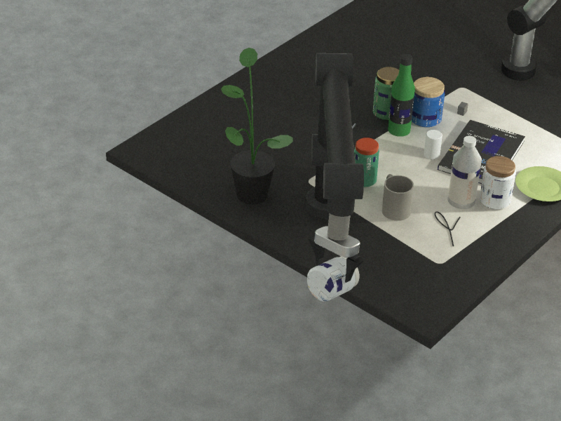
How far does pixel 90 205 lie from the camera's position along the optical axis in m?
4.584

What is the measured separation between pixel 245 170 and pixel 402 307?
1.740ft

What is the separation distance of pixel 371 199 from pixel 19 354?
4.320ft

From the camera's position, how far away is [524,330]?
4.159m

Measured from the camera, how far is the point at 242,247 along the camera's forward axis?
443.5 centimetres

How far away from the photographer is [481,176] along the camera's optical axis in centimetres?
339.1

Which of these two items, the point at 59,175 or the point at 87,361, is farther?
the point at 59,175

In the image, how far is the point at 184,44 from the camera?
5.394 metres

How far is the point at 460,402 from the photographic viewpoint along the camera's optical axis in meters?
3.920

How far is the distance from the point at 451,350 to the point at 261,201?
1.065 m

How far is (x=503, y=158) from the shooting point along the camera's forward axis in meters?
3.287

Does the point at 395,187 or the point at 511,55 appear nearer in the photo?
the point at 395,187

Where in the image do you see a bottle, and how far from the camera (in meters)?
(465, 175), 3.247 meters

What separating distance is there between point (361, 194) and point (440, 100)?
0.810 metres

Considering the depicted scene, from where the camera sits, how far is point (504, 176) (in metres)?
3.246

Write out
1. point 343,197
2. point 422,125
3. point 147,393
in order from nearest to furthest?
point 343,197 → point 422,125 → point 147,393

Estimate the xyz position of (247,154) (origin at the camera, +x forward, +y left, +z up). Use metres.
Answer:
(3.304, 0.081, 0.140)

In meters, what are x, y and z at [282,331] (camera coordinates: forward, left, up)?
(4.132, -0.005, -0.376)
